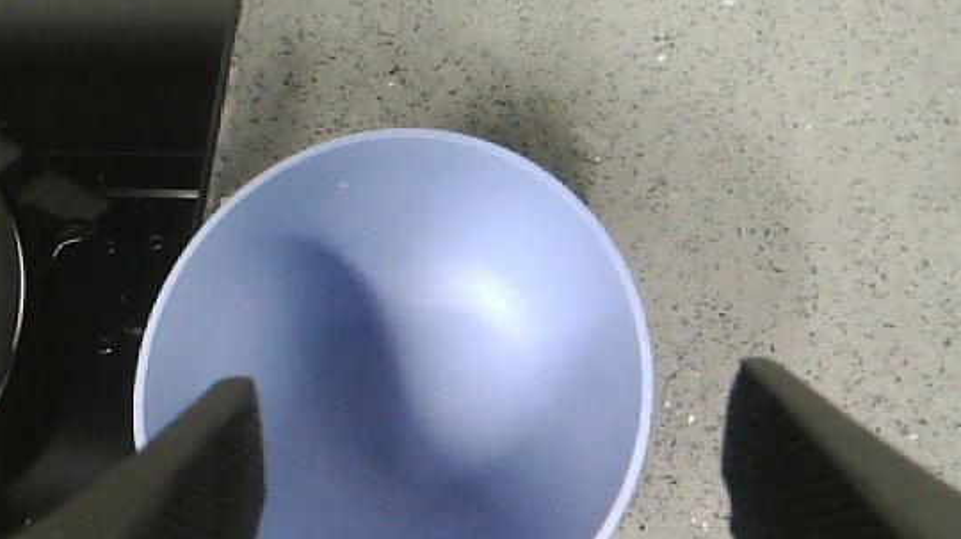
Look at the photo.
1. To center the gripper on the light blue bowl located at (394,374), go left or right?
left
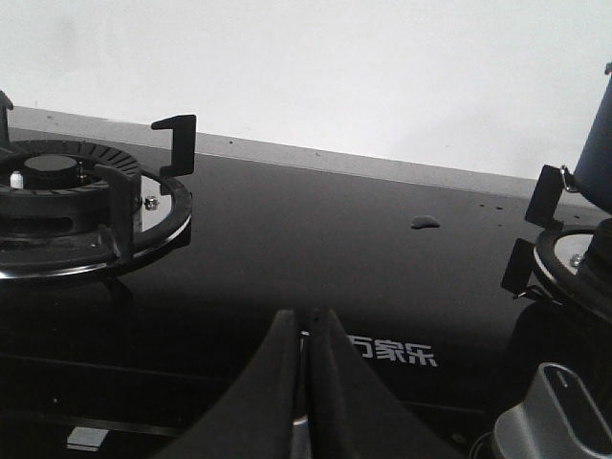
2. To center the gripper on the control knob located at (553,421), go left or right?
right
